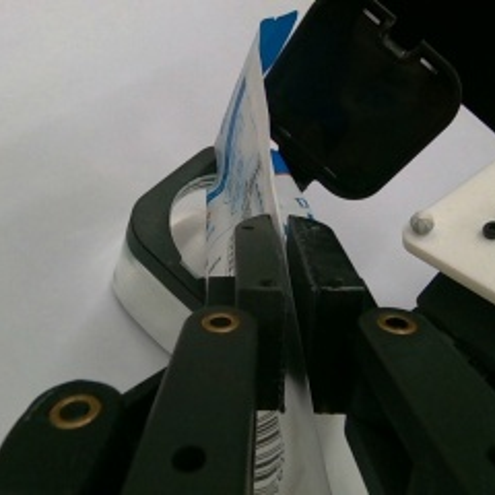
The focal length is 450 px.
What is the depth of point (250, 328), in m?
0.074
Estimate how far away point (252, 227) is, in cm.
11.0
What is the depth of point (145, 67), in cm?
33.5
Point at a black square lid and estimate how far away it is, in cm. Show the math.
Pixel: (361, 91)
Opposite edges: (290, 41), (409, 159)
Span in pixels = √((409 - 290)² + (159 - 41)²) = 168 px
Real span ≈ 7.2 cm
Distance from the camera = focal length × real span / span in pixels = 450 × 7.2 / 168 = 19.3 cm
